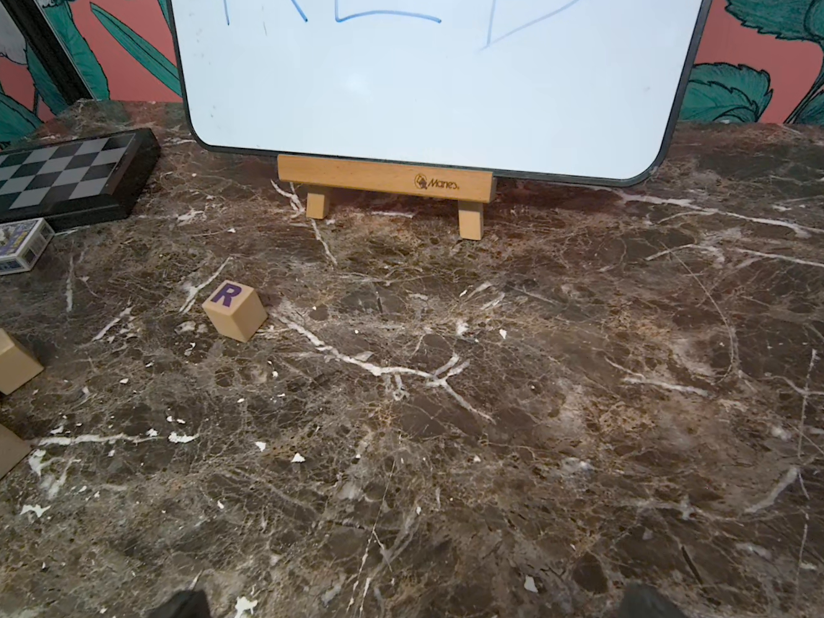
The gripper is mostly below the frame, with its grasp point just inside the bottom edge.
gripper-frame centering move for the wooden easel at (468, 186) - 1.8 inches right / 2.5 inches up
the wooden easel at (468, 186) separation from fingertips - 11.9 inches
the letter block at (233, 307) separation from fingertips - 10.5 inches
